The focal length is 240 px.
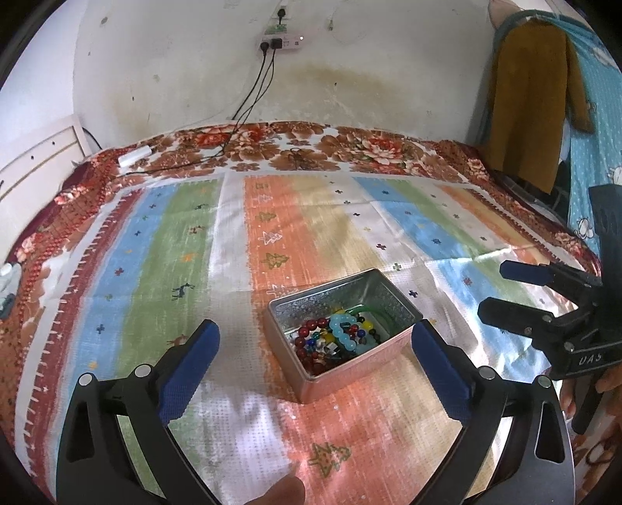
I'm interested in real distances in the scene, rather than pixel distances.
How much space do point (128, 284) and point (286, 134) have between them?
31.07 inches

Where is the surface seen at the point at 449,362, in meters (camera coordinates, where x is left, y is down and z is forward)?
(-0.051, 0.040, 0.073)

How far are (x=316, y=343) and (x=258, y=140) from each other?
0.803 m

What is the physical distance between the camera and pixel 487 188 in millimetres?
866

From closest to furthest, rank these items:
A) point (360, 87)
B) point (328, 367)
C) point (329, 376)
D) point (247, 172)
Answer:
point (329, 376)
point (328, 367)
point (247, 172)
point (360, 87)

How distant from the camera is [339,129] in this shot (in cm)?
90.6

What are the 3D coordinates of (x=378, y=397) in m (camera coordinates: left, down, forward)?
(-0.068, 0.151, 0.219)

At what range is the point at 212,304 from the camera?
29.0 centimetres

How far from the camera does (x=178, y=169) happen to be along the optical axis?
2.069ft

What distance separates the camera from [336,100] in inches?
34.30

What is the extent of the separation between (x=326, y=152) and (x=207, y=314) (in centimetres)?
72.9

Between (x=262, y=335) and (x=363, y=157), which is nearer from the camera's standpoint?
(x=262, y=335)

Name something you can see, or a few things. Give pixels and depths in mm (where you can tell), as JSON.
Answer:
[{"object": "open silver metal tin", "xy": [393, 301], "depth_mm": 268}, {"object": "mustard garment", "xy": [533, 101]}, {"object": "white adapter", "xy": [134, 155], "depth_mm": 655}, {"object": "striped mat", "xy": [350, 217], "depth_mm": 499}]

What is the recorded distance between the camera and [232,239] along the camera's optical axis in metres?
0.406

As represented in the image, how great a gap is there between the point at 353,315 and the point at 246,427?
0.616 feet

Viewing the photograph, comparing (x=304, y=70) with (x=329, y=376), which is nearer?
(x=329, y=376)

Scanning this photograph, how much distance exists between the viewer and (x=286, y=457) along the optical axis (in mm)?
161

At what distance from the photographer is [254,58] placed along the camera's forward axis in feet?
2.211
